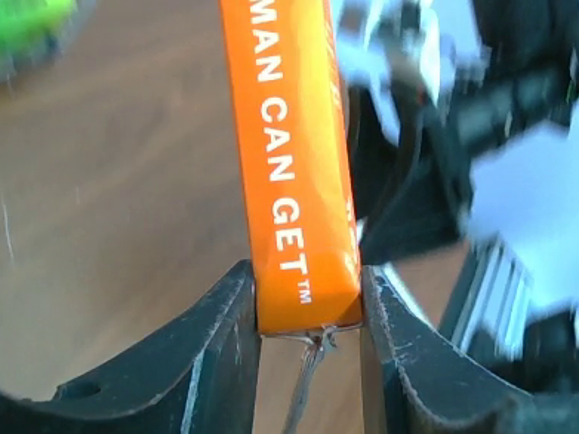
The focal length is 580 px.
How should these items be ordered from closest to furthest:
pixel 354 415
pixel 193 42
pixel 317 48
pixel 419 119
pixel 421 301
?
pixel 317 48 < pixel 419 119 < pixel 354 415 < pixel 193 42 < pixel 421 301

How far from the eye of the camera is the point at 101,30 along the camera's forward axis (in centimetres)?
52.5

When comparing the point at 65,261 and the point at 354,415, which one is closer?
the point at 65,261

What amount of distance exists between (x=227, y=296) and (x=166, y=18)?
53.9 cm

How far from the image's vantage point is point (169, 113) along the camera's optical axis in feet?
1.758

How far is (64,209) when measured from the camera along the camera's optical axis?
42.3 cm

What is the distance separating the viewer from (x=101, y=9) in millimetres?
537

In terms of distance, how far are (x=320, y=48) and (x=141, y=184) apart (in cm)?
37.3

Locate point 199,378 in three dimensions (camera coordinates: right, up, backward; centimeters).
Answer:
(-1.2, -2.2, -8.1)

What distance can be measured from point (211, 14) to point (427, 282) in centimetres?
40.5

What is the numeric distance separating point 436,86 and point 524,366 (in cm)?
34.2

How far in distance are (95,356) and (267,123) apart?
0.309m

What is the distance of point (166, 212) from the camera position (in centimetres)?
48.3

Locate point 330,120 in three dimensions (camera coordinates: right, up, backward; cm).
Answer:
(0.9, 2.2, -12.8)

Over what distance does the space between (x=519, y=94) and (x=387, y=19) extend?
0.111 m

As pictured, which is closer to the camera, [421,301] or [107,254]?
[107,254]

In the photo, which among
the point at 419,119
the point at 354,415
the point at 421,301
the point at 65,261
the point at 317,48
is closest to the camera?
the point at 317,48

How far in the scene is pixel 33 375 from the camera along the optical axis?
1.186 ft

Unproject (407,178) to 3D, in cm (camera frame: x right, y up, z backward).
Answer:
(7.4, 2.4, -35.3)

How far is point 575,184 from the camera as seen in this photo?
2.561 ft

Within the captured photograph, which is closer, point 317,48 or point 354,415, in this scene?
point 317,48

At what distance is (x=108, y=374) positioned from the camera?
8.1 cm

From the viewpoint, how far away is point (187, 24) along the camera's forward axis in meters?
0.614
